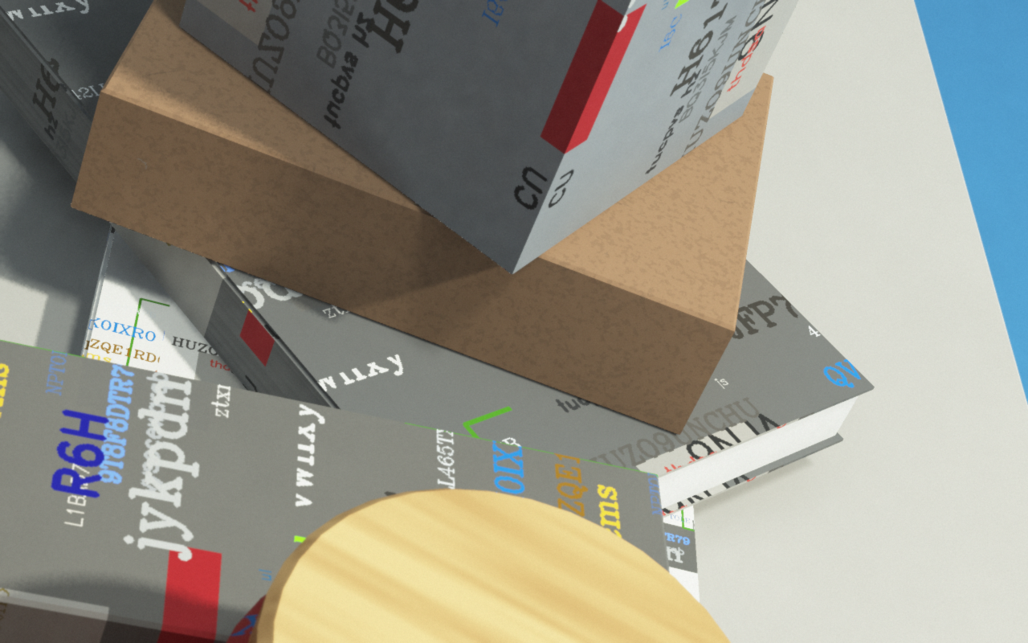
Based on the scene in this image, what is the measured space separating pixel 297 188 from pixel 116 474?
0.13m

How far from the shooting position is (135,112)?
527mm

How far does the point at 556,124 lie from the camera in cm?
49.8

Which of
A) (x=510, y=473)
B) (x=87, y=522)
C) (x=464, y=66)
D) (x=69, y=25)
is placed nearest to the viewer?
(x=87, y=522)

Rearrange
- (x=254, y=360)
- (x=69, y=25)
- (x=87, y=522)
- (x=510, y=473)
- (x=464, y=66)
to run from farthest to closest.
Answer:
1. (x=69, y=25)
2. (x=254, y=360)
3. (x=464, y=66)
4. (x=510, y=473)
5. (x=87, y=522)

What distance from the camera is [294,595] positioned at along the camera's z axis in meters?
0.33

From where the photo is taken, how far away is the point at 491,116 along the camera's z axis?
0.51 meters

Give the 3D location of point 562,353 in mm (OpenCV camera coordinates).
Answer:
(12, 8, 550)

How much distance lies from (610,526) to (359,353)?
0.381 ft

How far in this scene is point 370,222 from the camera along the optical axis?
0.54 meters

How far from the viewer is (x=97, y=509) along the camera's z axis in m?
0.41

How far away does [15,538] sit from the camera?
398 millimetres

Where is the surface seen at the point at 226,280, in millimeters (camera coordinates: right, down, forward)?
(-69, -10, 550)

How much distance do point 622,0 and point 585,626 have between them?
171mm

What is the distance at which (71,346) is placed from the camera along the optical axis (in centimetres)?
56.5

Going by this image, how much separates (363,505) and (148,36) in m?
0.23

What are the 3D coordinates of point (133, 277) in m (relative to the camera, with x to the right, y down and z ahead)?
(-0.095, -0.011, 0.570)

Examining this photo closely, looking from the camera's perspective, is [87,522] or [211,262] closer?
[87,522]

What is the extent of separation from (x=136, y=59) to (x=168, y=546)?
0.17m

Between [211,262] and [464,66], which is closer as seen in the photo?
[464,66]

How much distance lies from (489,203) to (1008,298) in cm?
137.9

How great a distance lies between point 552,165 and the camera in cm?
50.3
